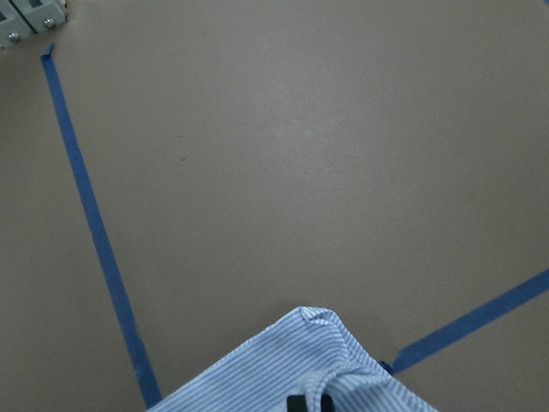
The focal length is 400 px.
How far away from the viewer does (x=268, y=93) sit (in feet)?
1.024

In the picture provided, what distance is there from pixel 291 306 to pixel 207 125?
15.1 centimetres

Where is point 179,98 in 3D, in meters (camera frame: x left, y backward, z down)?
(0.077, -0.318, -0.085)

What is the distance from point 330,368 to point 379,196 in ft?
0.382

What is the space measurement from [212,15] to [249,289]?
0.250m

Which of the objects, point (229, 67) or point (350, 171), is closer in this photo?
point (350, 171)

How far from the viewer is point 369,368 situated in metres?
0.210

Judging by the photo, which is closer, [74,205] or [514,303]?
[514,303]

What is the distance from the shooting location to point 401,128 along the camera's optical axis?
0.944ft

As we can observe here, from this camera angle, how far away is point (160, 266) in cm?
26.0

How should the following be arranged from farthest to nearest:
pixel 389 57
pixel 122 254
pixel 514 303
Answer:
pixel 389 57 > pixel 122 254 > pixel 514 303

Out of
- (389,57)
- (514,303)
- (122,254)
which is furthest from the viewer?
(389,57)

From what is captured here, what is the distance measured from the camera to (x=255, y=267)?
254mm

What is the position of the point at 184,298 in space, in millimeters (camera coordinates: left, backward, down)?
(58, -250, 59)

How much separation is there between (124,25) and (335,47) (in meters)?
0.193

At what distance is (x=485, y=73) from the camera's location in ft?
0.988

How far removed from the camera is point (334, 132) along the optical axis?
0.292m

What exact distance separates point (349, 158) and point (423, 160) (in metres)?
0.050

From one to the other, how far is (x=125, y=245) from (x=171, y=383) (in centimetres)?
9.4

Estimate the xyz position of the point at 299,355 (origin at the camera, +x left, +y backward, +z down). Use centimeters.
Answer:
(-1.3, -21.7, 8.3)

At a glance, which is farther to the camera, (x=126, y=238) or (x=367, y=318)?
(x=126, y=238)

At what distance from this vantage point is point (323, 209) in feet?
0.874

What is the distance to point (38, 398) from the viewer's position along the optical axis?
9.16 inches
